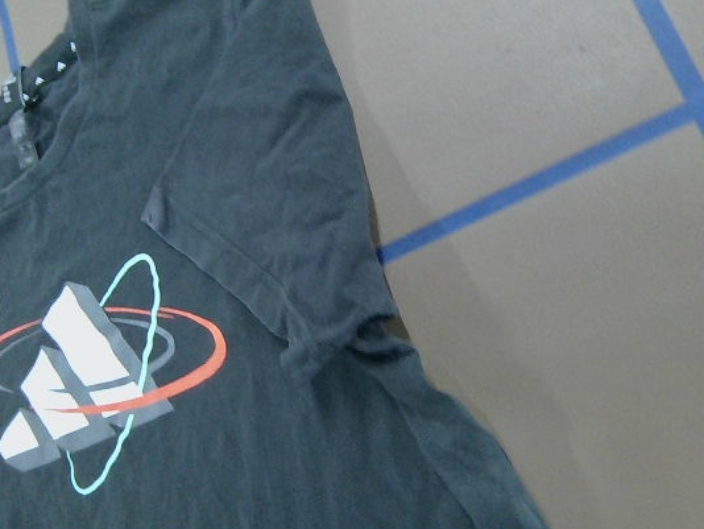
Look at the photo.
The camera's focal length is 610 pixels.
- What's the camera depth reading for pixel (228, 421)? A rough figure will do.
- 359mm
- whether pixel (659, 211) is farther from the viewer than pixel (191, 397)
Answer yes or no.
- no
- which one is more distant pixel (132, 362) or pixel (346, 310)
- pixel (132, 362)
